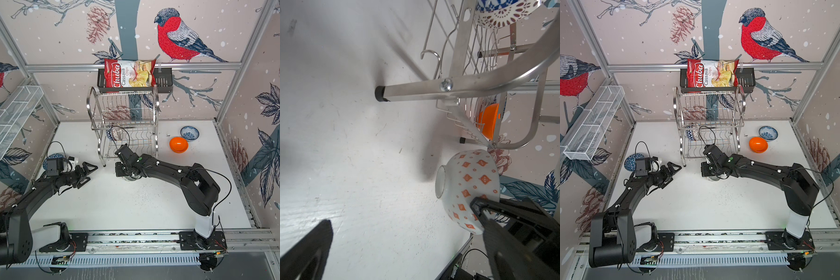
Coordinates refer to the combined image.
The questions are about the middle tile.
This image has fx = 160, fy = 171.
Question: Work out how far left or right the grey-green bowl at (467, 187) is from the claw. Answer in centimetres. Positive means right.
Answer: 8.2

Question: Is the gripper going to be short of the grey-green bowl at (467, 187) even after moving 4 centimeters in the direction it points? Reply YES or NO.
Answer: YES

